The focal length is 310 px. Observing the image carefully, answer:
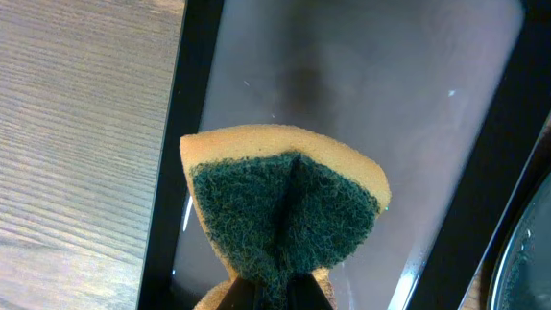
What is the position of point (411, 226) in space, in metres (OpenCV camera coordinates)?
(0.092, 0.049, 0.209)

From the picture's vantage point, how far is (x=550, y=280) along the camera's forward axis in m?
0.209

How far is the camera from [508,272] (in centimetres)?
19.3

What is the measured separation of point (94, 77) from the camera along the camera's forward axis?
203 mm

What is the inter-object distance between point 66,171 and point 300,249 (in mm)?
207

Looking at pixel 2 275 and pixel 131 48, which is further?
pixel 2 275

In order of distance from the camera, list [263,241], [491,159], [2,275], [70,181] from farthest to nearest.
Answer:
[2,275] > [70,181] > [491,159] > [263,241]

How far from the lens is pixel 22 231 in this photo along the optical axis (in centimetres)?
23.1

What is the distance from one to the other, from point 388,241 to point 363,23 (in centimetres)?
14.2

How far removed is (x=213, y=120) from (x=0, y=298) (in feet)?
0.758

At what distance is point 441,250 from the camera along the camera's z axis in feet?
0.669

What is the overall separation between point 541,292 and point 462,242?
0.084m

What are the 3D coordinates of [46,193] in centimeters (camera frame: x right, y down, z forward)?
(-16.5, 2.8, 22.3)

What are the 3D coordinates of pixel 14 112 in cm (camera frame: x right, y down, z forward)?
(-17.7, -2.9, 21.1)

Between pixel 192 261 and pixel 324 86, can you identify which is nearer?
pixel 324 86

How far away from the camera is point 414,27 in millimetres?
183

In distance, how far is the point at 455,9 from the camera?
7.06 inches

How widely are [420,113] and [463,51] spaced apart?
0.139 ft

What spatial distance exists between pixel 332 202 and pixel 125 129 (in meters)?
0.176

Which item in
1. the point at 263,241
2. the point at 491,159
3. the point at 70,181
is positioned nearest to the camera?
the point at 263,241

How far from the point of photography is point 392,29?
18.4cm

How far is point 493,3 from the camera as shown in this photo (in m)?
0.178
